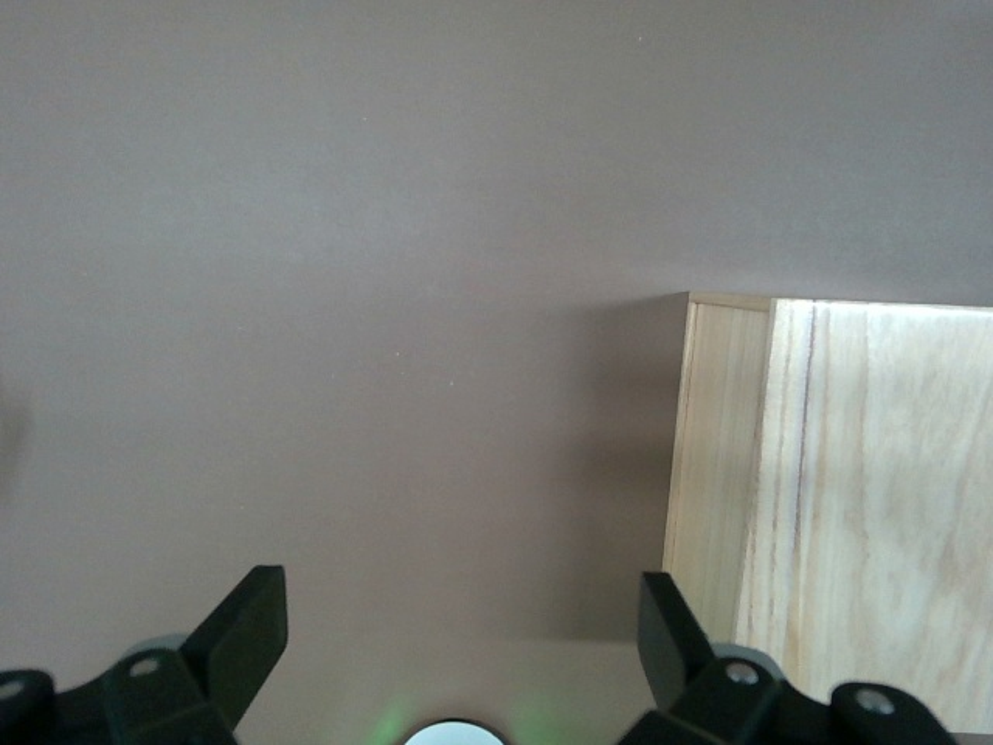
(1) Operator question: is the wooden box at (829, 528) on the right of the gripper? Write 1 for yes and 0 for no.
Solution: 1
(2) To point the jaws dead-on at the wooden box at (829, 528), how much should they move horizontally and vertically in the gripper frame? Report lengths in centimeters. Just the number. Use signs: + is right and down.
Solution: (26.2, 7.8)
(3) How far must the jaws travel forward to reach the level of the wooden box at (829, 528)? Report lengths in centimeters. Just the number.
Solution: 28.9
